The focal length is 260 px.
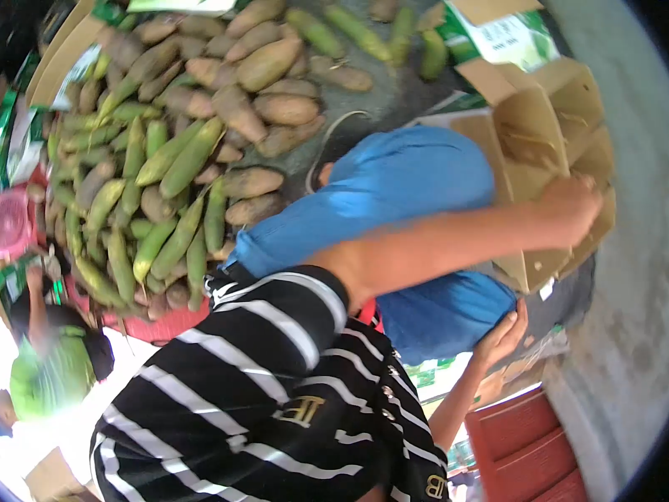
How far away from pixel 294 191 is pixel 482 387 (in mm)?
1498

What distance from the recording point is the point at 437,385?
1.026 m

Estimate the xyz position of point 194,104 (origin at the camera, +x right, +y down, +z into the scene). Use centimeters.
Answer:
(-32.1, -34.5, 46.5)

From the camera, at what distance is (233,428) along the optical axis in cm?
10.9

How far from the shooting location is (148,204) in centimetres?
46.5

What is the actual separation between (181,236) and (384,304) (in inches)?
19.38

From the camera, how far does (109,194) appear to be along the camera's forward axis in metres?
0.420

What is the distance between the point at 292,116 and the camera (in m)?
0.469

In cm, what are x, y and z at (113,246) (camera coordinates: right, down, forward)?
(-55.5, -0.7, 47.3)

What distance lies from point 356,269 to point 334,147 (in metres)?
0.466

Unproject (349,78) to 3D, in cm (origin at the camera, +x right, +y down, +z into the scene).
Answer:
(4.4, -39.4, 49.6)

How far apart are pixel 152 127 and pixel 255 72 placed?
0.273 metres

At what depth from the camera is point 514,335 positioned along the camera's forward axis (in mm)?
342

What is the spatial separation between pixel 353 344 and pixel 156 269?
20.84 inches

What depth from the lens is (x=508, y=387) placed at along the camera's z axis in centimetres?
122.3

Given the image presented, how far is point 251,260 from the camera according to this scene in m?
0.350

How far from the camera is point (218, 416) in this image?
10.7cm
